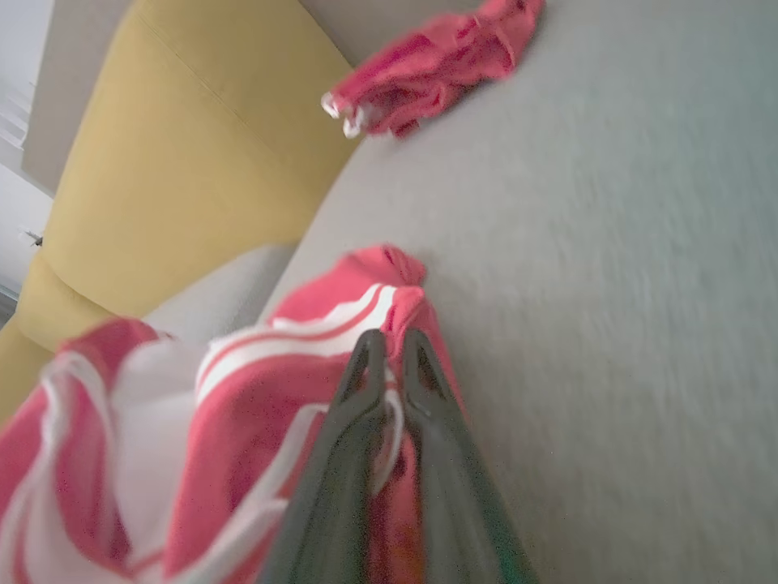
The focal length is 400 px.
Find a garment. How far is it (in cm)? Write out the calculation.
Location: (466, 47)
Opposite edges: (418, 28), (459, 97)
Span in the image = √((459 - 418)² + (97 - 28)²) = 80 px
True span ≈ 5.9 cm
Distance = focal length · true span / span in the image = 400 · 5.9 / 80 = 29.5 cm
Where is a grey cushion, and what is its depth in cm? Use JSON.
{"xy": [646, 205], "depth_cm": 13.9}
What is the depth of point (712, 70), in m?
0.156
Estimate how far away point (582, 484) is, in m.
0.101
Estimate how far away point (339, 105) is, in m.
0.328
